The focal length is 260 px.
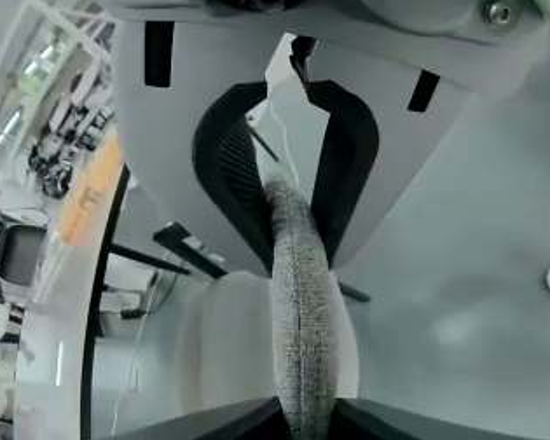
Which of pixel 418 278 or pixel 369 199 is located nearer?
pixel 369 199

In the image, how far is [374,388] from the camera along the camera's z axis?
2.194 feet

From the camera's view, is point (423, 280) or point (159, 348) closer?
point (423, 280)

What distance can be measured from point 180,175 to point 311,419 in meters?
0.084

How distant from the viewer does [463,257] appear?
714 millimetres

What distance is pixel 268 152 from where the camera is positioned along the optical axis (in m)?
1.454

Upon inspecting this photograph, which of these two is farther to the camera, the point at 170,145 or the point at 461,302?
the point at 461,302

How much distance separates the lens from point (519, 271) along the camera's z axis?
0.598 metres

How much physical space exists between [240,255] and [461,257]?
870 millimetres

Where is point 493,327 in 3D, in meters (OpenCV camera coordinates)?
(0.635, 0.292, 0.571)

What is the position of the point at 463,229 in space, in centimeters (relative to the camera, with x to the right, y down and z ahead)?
(62.5, 1.2, 75.4)

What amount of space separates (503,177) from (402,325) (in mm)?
651

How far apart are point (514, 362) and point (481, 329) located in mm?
141

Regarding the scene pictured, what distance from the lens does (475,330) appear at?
595 mm

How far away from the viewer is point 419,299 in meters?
0.729

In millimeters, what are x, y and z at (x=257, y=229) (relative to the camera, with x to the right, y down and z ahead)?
(-7, 4, 103)

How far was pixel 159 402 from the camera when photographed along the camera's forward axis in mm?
1178

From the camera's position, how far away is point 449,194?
83.5 cm

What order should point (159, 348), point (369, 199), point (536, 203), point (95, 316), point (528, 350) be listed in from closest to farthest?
point (369, 199) < point (95, 316) < point (528, 350) < point (536, 203) < point (159, 348)

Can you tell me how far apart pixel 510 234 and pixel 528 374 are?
1.445 feet

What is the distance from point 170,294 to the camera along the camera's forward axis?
1.502 metres

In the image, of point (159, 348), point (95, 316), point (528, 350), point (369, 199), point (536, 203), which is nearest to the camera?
point (369, 199)
